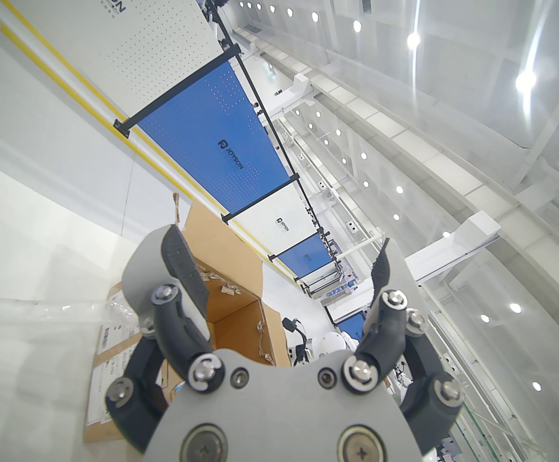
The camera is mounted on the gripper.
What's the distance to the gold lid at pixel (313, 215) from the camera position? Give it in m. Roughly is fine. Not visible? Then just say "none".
none
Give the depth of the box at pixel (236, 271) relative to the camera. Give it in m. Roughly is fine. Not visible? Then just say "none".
~0.5 metres.
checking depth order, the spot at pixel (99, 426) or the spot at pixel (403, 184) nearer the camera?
The spot at pixel (99, 426).
